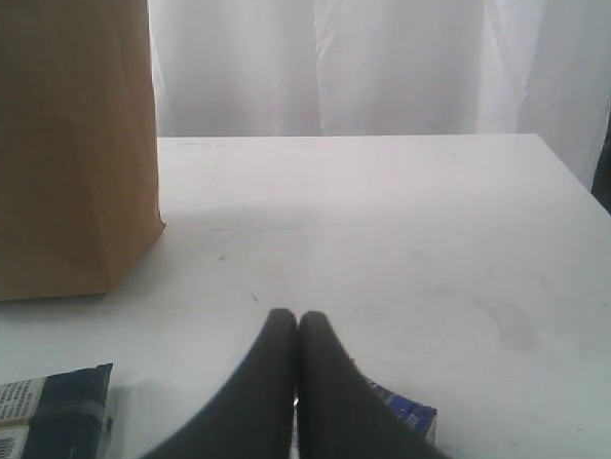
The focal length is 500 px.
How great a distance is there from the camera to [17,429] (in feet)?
0.966

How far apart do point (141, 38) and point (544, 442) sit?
0.391m

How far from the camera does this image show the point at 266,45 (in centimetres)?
72.4

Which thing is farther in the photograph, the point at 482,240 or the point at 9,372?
the point at 482,240

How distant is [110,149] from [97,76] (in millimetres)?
56

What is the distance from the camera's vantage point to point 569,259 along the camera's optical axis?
439mm

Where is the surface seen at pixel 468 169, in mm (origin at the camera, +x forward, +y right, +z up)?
(602, 193, 71)

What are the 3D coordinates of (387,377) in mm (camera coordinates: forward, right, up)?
(341, 54, -98)

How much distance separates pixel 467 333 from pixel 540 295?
0.252ft

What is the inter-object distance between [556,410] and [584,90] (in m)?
0.538

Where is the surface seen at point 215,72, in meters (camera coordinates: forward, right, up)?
(0.752, -0.135, 0.236)

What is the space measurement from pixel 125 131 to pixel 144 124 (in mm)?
29

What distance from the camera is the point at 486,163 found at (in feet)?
2.011

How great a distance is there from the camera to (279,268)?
0.454 meters

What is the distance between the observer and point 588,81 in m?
0.688

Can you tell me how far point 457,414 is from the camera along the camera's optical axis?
0.313 m

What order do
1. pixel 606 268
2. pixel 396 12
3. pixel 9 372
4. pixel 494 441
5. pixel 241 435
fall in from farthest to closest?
pixel 396 12, pixel 606 268, pixel 9 372, pixel 494 441, pixel 241 435

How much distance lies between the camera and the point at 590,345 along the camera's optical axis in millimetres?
353

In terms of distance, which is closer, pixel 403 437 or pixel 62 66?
pixel 403 437

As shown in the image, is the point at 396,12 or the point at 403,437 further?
the point at 396,12

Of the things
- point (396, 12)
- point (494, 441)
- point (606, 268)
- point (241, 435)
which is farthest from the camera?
point (396, 12)

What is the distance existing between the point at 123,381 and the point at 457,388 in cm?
22.3

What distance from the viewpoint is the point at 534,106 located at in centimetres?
71.7
